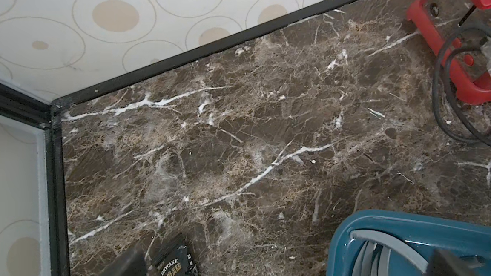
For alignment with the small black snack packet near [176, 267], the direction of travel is left.
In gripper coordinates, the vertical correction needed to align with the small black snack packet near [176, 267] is 25 centimetres down.
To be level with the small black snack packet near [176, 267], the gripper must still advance 17 centimetres.
